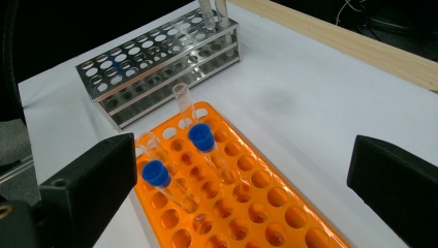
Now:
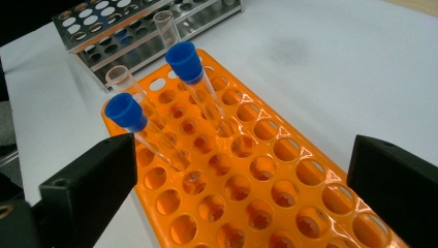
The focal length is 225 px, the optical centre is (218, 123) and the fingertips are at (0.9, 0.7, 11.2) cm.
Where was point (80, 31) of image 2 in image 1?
[102, 82]
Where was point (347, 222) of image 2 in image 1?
out of view
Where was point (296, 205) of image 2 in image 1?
[285, 244]
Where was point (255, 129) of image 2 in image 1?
[253, 177]
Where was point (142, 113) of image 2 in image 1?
[168, 174]
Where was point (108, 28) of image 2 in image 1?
[127, 81]
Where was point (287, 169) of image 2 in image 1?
[278, 214]
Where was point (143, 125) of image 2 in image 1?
[167, 184]
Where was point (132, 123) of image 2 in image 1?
[161, 183]
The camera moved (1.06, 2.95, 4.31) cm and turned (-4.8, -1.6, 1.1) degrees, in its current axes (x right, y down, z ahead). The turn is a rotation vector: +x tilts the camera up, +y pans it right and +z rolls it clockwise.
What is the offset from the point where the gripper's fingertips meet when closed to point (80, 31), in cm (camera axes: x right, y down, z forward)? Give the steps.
Match in image 1: (102, 82)
Lens distortion: small
With the camera's turn undone = (102, 82) rotated by (4.8, 1.6, -1.1) degrees = (107, 65)
Parallax in y = 65 - 31 = 34 px
Pixels from centre = 65 - 123 = -58 px
Depth = (focal length × move down - pixels from centre × move ahead) / parallax = (225 × 2.95 - (-58) × 4.31) / 34 = (663.75 - (-249.98)) / 34 = 913.73 / 34 = 26.9 cm
Right of the camera ≈ -16.8 cm
Down from the camera ≈ -11.2 cm
From the fingertips = (right, down, depth) - fingertips = (-16.8, -11.2, 26.9) - (0.9, 0.7, 11.2) = (-17.7, -11.9, 15.7) cm
Between the fingers? no
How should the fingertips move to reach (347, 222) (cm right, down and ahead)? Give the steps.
Match in image 1: out of view, so can't triangulate
Depth ≈ 13.2 cm
Right of the camera = (x - centre x) × depth / focal length = (347 - 218) × 13.2 / 225 = 7.6 cm
Down from the camera = (y - centre y) × depth / focal length = (222 - 123) × 13.2 / 225 = 5.8 cm
From the fingertips = (right, down, depth) - fingertips = (7.6, 5.8, 13.2) - (0.9, 0.7, 11.2) = (6.7, 5.1, 2.0) cm
Between the fingers? no
